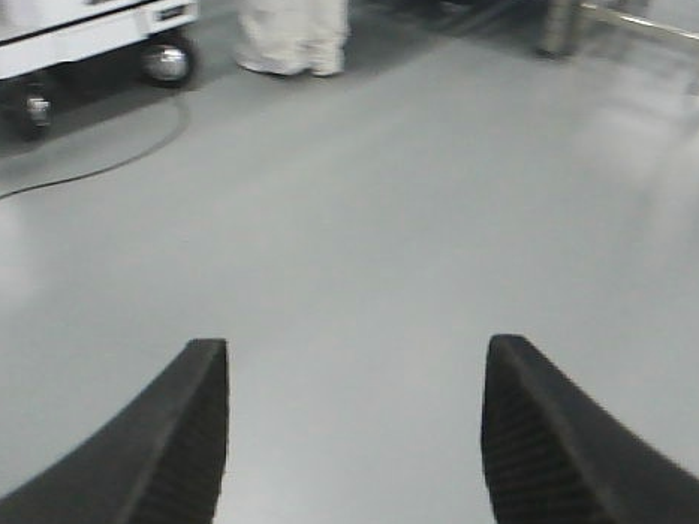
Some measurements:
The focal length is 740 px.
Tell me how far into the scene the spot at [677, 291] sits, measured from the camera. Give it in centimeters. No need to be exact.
Roughly 173 cm
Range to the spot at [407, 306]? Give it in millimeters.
Roughly 1675 mm
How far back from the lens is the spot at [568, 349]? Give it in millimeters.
Roughly 1577 mm
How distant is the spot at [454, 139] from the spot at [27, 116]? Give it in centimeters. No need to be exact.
Roughly 128 cm
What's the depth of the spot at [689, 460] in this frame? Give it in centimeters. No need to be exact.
Roughly 137 cm
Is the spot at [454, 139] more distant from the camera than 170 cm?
Yes
